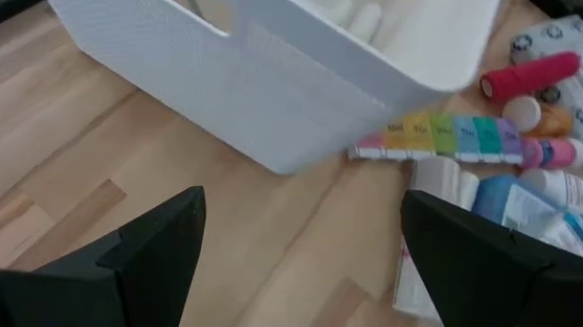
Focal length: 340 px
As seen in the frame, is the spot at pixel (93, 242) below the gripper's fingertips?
Yes.
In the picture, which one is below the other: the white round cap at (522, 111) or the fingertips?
In the picture, the fingertips are below the white round cap at (522, 111).
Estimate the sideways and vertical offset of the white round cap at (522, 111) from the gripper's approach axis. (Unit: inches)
It's 11.9 inches right and 2.0 inches down.
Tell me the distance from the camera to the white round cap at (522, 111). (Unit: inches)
Its depth is about 16.6 inches.
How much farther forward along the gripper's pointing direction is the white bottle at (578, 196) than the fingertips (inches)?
Close to 9.5 inches.
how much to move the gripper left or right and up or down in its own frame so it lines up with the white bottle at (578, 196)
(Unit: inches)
It's 13.3 inches right and 5.2 inches down in the gripper's frame.
